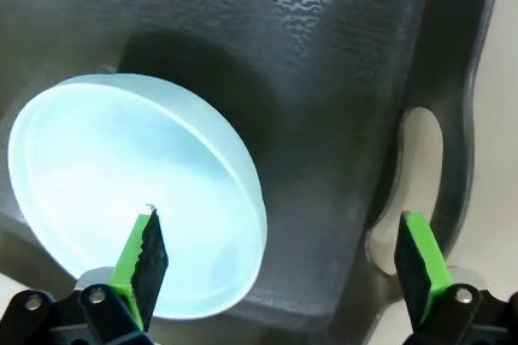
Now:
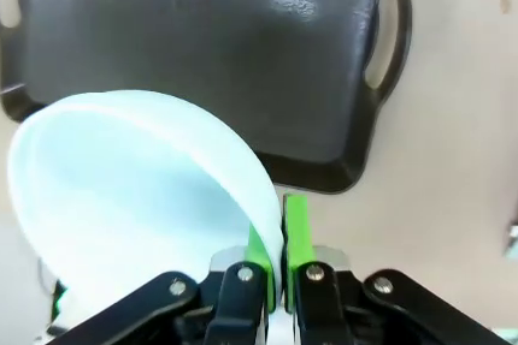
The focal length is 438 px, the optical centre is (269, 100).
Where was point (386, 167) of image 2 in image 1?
[394, 337]
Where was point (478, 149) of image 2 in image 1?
out of view
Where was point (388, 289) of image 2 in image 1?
on the gripper
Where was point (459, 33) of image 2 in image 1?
out of view
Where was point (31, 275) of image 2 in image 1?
hidden
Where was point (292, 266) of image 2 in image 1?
on the gripper
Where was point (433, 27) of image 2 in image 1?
[505, 162]
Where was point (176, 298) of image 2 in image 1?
on the gripper
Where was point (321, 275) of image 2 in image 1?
on the gripper
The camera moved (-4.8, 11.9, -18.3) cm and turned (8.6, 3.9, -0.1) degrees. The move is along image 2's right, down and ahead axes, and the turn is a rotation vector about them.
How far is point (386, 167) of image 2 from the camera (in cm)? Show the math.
In image 1: (394, 337)
Lens distortion: too large to triangulate
Depth by eye ≈ 40.0 cm
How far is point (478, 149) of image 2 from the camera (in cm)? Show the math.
In image 1: out of view, so can't triangulate
Depth by eye ≈ 38.1 cm
